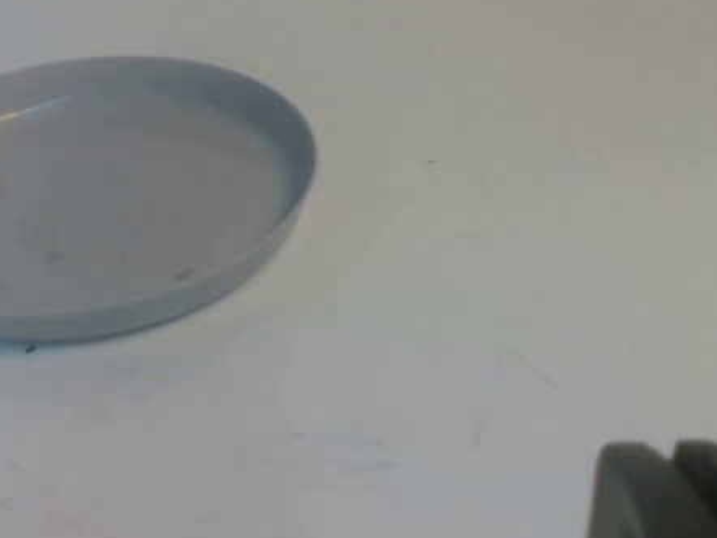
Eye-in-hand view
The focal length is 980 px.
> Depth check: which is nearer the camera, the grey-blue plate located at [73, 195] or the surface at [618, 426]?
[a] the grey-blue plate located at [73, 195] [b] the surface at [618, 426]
[b]
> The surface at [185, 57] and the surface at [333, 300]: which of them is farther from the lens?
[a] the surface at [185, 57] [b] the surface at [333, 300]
[a]
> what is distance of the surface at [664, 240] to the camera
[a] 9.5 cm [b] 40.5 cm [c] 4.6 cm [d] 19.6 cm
[b]
